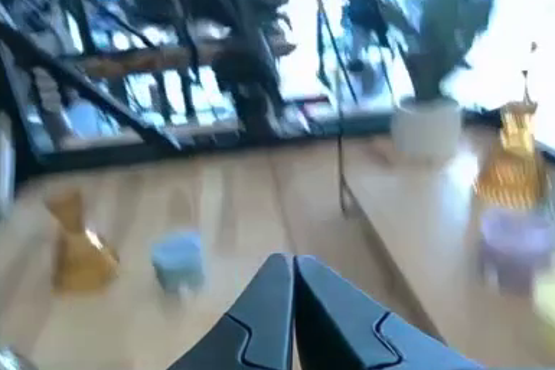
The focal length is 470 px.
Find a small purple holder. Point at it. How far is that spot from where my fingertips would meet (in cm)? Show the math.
Where the fingertips would meet: pixel (300, 281), depth ~ 10.9 cm
Small purple holder: pixel (519, 233), depth ~ 33.0 cm
Forward = object depth - fingertip depth = 33.0 - 10.9 = 22.1 cm
Right of the fingertips ~ 17.7 cm
Down from the fingertips ~ 0.4 cm
Distance = sqrt(forward**2 + right**2 + down**2) = sqrt(22.1**2 + 17.7**2 + 0.4**2) = 28.3 cm
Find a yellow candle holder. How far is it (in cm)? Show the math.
Location: (87, 255)
Opposite edges: (78, 191), (87, 290)
Size in the image = sqrt((87 - 78)**2 + (290 - 191)**2) = 99 px
Physical size ~ 9.9 cm
Distance from the camera = focal length * physical size / size in the image = 470 * 9.9 / 99 = 47.0 cm
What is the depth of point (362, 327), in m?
0.071
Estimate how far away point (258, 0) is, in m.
0.551
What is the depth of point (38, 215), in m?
0.632
